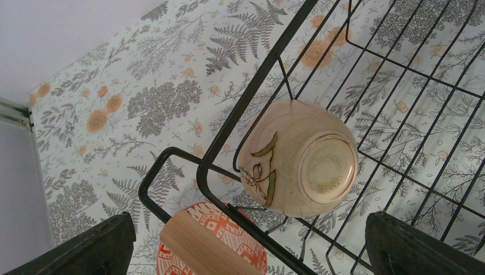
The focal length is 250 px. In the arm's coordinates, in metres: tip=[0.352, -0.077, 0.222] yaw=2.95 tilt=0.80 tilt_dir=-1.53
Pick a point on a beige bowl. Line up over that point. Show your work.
Beige bowl: at (297, 157)
Where the gripper would land: (290, 223)
Offset right in the picture ≈ 0.017 m
Offset up in the picture ≈ 0.048 m
Picture right, in the arm's axes = (cos(yaw), sin(yaw)) = (cos(2.95), sin(2.95)) = (-0.982, 0.190)
Picture up, in the arm's axes = (-sin(yaw), cos(yaw)) = (-0.190, -0.982)
Move = offset right * picture right + offset up * picture up = 0.017 * (-0.982, 0.190) + 0.048 * (-0.190, -0.982) = (-0.026, -0.044) m
New position = tip + move = (0.352, -0.077) + (-0.026, -0.044) = (0.326, -0.121) m
Distance to move = sqrt((-0.026)^2 + (-0.044)^2) = 0.051 m
Already lined up (within 0.02 m)? 0.051 >= 0.02, so no
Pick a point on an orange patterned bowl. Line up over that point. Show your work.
Orange patterned bowl: at (234, 232)
Where the gripper would land: (290, 223)
Offset right in the picture ≈ -0.065 m
Offset up in the picture ≈ -0.010 m
Picture right, in the arm's axes = (cos(yaw), sin(yaw)) = (cos(2.95), sin(2.95)) = (-0.982, 0.190)
Picture up, in the arm's axes = (-sin(yaw), cos(yaw)) = (-0.190, -0.982)
Move = offset right * picture right + offset up * picture up = -0.065 * (-0.982, 0.190) + (-0.010) * (-0.190, -0.982) = (0.066, -0.003) m
New position = tip + move = (0.352, -0.077) + (0.066, -0.003) = (0.418, -0.080) m
Distance to move = sqrt(0.066^2 + (-0.003)^2) = 0.066 m
Already lined up (within 0.02 m)? 0.066 >= 0.02, so no
